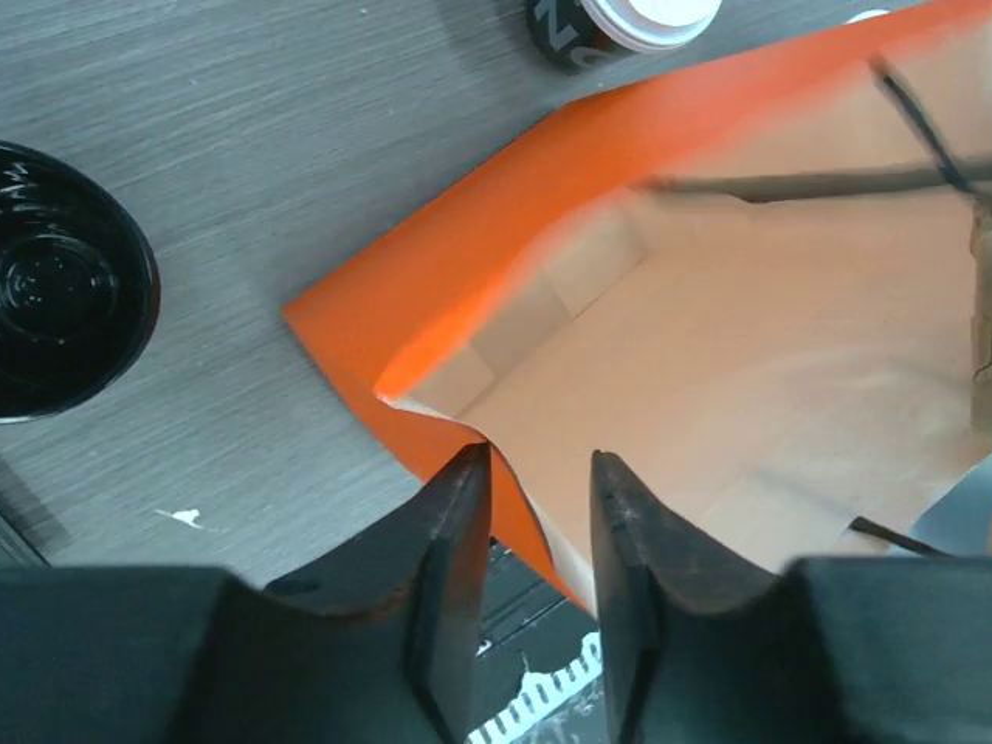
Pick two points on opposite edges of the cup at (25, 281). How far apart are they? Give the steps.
Physical size ≈ 8.6 cm
Edge pixels: (25, 148), (25, 419)
Size in pixels = 419 − 148 = 271 px
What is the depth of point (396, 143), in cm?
37.2
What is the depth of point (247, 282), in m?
0.34
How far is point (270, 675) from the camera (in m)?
0.04
